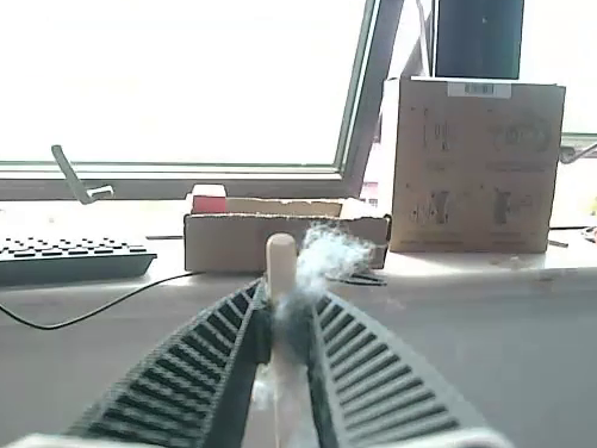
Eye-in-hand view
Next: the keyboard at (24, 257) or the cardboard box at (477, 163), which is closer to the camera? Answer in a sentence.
Of the keyboard at (24, 257) and the cardboard box at (477, 163), the shallower in depth is the keyboard.

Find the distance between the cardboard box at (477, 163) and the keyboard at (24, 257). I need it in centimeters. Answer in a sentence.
The keyboard at (24, 257) lies at a distance from the cardboard box at (477, 163) of about 42.9 cm.

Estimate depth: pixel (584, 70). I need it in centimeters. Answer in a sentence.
The estimated depth of pixel (584, 70) from the camera is 97.2 cm.

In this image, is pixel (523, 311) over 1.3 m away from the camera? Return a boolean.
false

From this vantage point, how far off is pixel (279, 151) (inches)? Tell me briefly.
The z-distance from the camera to pixel (279, 151) is 33.0 in.

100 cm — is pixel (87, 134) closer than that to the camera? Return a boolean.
true

